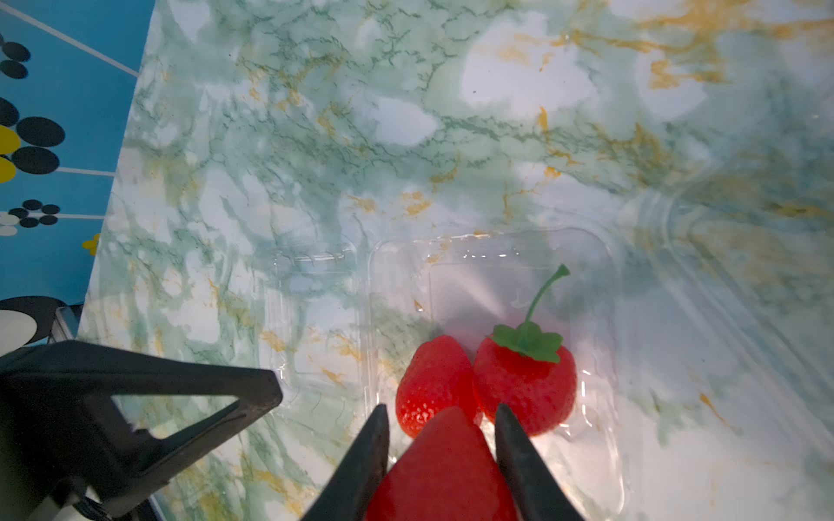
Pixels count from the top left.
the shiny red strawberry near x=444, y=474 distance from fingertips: 2.4 centimetres.
